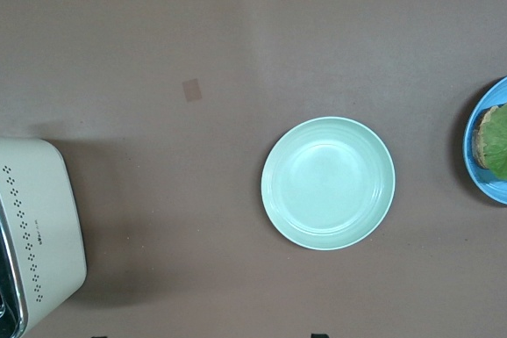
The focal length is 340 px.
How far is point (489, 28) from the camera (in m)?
0.48
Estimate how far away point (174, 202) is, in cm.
54.0
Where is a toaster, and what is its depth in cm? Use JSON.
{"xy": [17, 250], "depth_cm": 38.1}
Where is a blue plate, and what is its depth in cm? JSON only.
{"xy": [498, 189], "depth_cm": 51.1}
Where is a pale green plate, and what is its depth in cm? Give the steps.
Location: (329, 171)
Opposite edges: (261, 183), (394, 183)
Span in the image = 394 - 261 = 133 px
True span: about 20.0 cm
Distance = focal length * true span / span in the image = 340 * 20.0 / 133 = 51.1 cm
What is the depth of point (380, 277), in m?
0.56
